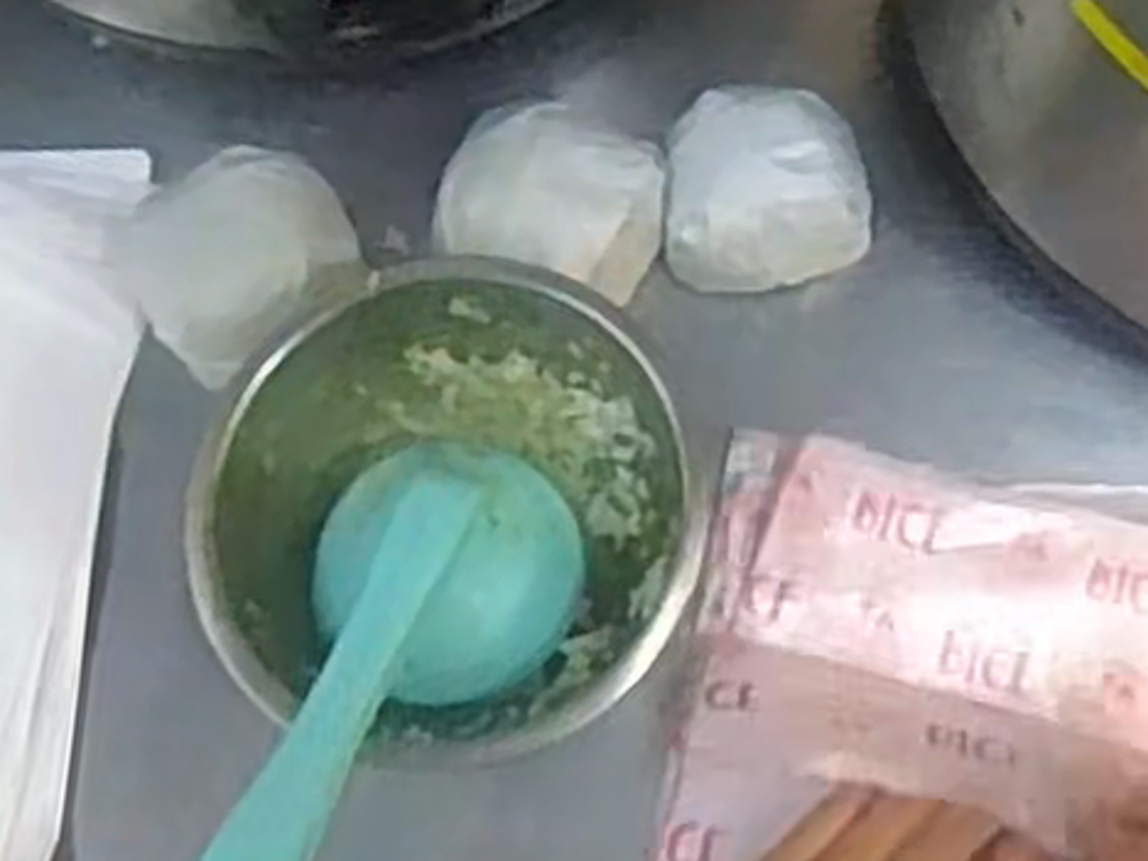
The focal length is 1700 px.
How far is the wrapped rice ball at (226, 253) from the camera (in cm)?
64.2
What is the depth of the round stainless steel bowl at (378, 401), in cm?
60.7
